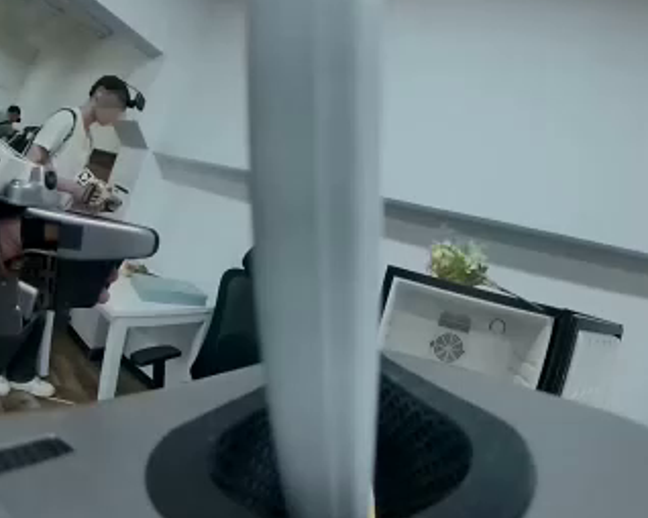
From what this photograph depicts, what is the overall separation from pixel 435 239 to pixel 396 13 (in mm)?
1167

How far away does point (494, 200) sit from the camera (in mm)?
1011

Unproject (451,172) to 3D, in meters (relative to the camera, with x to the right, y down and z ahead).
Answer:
(0.488, -0.324, 1.081)

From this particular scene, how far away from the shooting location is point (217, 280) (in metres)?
1.59

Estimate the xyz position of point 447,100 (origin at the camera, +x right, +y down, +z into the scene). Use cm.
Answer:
(51.0, -64.7, 110.2)

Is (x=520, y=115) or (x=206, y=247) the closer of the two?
(x=520, y=115)

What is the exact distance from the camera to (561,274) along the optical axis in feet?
3.24

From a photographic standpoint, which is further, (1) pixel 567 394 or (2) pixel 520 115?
(2) pixel 520 115

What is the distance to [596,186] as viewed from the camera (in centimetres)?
85.4

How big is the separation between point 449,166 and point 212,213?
4.047ft

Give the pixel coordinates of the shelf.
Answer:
[316, 96]

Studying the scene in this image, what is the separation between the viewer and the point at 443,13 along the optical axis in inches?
44.16

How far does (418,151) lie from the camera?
1.14 metres

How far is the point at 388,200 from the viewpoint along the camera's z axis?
1.21 m

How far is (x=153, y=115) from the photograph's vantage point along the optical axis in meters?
1.74

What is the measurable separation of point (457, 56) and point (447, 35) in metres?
0.14

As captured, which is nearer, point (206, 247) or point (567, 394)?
point (567, 394)

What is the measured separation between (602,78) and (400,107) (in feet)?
2.91
